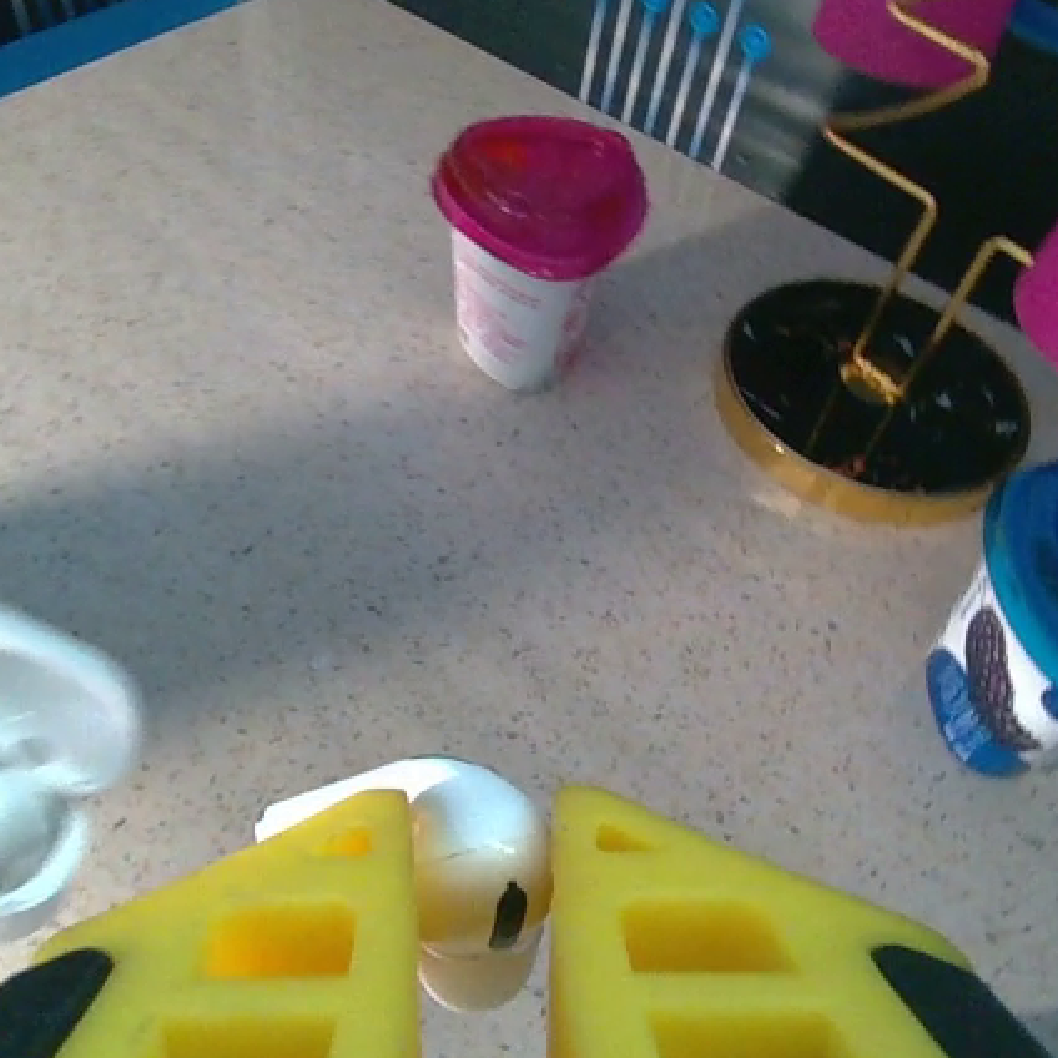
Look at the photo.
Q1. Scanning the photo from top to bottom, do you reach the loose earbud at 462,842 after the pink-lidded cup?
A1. yes

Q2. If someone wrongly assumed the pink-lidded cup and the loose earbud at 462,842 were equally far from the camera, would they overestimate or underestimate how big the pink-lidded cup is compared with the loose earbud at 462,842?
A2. underestimate

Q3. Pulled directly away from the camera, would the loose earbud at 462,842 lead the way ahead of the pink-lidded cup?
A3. no

